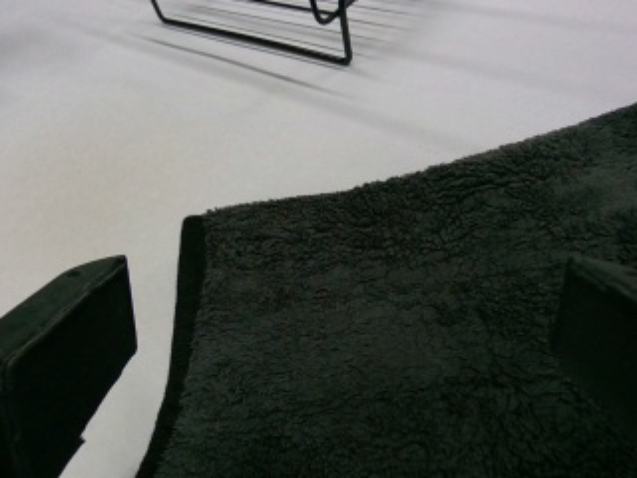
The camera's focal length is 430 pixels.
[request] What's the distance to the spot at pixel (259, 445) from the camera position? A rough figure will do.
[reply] 10 centimeters
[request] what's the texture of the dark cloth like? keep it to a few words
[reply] fuzzy and slightly wrinkled
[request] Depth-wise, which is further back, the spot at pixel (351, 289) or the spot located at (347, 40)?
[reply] the spot located at (347, 40)
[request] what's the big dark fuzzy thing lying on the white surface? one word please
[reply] towel
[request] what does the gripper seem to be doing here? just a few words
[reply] handling a dark towel
